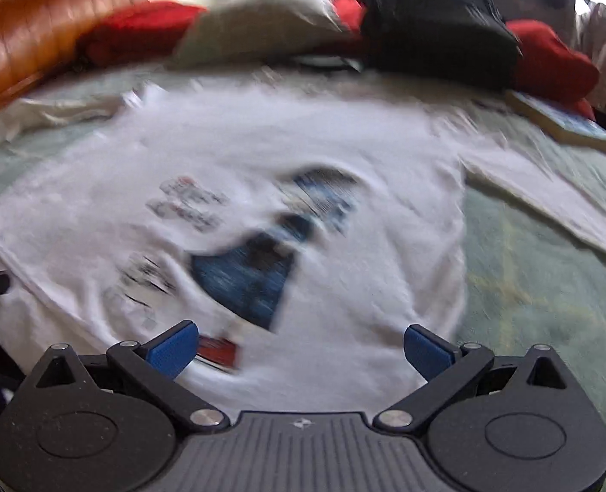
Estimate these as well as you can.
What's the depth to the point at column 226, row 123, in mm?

341 millimeters.

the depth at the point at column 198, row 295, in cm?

Looks like 17.5 centimeters.

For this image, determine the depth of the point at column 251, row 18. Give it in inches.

Roughly 24.0 inches.

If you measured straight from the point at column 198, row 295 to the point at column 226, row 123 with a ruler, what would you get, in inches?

roughly 9.4 inches

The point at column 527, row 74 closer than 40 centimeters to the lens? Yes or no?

No

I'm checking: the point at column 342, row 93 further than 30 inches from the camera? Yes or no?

No

